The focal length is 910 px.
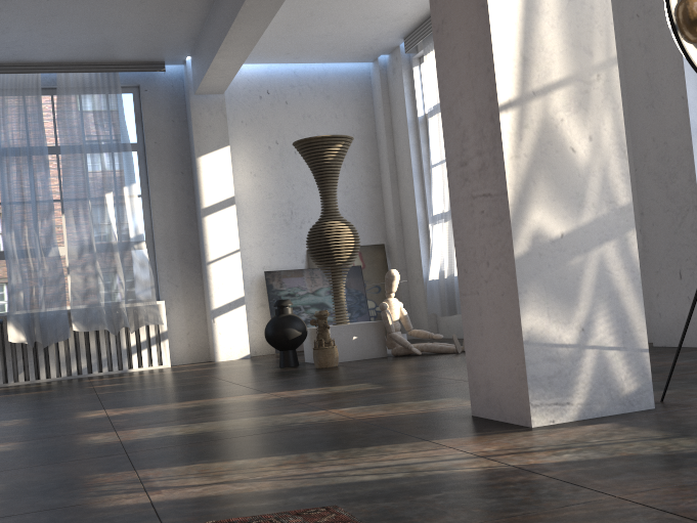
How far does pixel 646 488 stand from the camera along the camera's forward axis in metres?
2.39

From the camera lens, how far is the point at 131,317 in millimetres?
11022

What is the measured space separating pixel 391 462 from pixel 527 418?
75 cm

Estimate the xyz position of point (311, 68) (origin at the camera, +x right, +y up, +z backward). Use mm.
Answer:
(-521, 2727, -12860)

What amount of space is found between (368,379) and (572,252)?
3.22 meters

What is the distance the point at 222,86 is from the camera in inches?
454

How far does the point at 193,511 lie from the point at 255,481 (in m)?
0.41

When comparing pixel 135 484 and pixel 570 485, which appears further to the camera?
pixel 135 484

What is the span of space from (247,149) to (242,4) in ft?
13.2

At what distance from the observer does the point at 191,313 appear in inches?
477

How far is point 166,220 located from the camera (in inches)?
476

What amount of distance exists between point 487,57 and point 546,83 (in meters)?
0.27

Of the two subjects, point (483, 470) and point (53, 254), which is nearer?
point (483, 470)

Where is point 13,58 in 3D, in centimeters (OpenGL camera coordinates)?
(-409, 247, -1120)

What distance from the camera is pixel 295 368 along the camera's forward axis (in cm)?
877

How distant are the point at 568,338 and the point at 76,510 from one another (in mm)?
2005

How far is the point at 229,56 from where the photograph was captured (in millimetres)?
10240

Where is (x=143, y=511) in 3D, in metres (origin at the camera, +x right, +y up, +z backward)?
(-0.63, -0.77, -2.77)

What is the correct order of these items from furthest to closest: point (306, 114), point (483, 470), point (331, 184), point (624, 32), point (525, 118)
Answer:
point (306, 114)
point (331, 184)
point (624, 32)
point (525, 118)
point (483, 470)

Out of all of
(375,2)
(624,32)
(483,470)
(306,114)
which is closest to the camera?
(483,470)

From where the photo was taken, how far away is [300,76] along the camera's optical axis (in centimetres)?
1280

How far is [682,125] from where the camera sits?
6.55 meters

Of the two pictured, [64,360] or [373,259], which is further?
[373,259]
